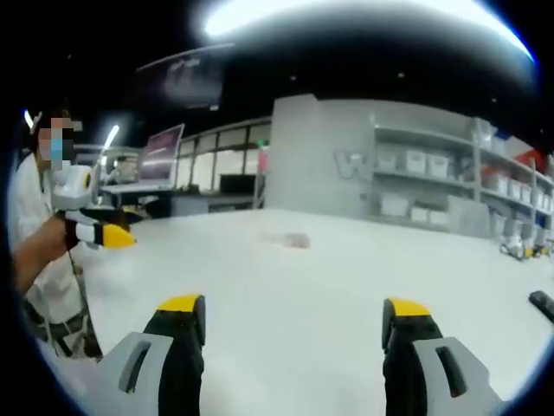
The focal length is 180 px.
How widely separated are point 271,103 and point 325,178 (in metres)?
1.929

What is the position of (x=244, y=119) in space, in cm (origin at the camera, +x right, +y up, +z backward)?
(-103.2, 222.0, -374.2)

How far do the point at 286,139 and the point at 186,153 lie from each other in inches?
134.52

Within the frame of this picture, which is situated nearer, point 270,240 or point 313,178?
point 270,240

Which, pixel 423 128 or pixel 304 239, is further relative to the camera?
pixel 423 128

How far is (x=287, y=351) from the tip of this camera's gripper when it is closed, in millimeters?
67

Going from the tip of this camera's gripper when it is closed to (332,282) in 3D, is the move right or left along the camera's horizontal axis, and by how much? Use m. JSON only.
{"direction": "right", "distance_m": 0.060}

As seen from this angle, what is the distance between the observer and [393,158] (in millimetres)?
2054

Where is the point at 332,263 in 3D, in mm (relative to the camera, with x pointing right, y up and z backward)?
(90, -101, -361)

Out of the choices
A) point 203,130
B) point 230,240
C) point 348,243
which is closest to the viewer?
point 230,240

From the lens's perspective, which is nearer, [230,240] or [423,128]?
[230,240]

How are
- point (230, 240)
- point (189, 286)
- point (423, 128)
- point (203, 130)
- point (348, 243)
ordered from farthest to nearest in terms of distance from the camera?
point (203, 130), point (423, 128), point (348, 243), point (230, 240), point (189, 286)

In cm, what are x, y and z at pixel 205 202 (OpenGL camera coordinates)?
(-107.7, 16.3, -218.8)

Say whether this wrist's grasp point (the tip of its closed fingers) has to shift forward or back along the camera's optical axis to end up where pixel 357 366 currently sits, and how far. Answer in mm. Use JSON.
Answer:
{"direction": "back", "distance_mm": 20}

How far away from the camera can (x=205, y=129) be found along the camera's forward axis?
4244 mm

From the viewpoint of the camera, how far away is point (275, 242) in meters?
0.489

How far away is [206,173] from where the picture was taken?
14.444 feet

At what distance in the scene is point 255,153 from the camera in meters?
3.920

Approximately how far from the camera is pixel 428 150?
2.069m

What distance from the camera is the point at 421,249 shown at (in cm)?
50.3

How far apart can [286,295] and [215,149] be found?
189.77 inches

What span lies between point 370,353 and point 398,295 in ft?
0.457

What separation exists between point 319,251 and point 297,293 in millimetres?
210

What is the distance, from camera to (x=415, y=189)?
231.8 centimetres

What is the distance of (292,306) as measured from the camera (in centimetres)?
20.5

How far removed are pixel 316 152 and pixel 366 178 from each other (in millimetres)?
923

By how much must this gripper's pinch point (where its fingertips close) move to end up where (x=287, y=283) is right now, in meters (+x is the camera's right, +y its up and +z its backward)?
(-0.013, -0.049, -0.137)
